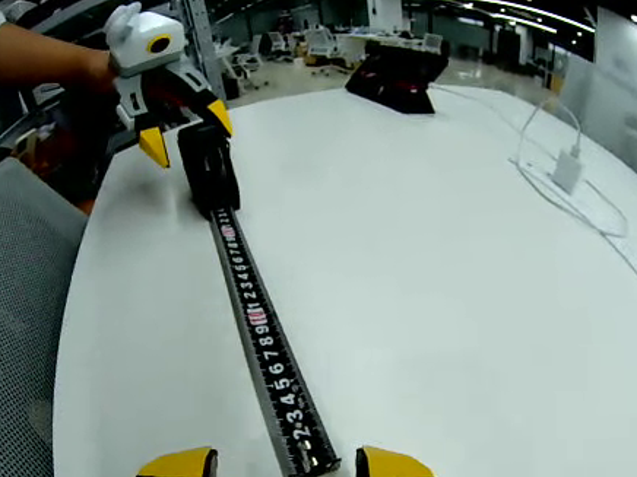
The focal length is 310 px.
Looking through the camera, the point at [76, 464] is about 110 mm away.
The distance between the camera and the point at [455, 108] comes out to 507 mm.
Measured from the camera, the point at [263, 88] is 3464 mm away.
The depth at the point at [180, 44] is 267 mm.
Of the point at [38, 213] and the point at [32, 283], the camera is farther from the point at [38, 213].
